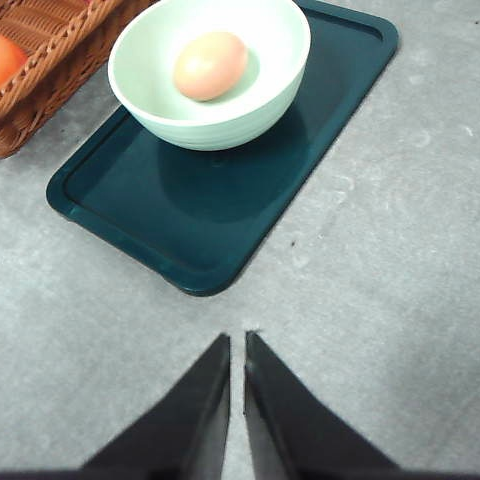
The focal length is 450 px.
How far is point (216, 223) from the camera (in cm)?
30.0
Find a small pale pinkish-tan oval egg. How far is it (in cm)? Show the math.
Pixel: (210, 65)
Edges: (182, 94), (238, 37)
Size in the image = √((238 - 182)² + (94 - 37)²) = 80 px
Actual size ≈ 5.8 cm
Distance from the camera = focal length · actual size / size in the image = 450 · 5.8 / 80 = 32.6 cm
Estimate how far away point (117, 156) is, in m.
0.342
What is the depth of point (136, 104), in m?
0.302
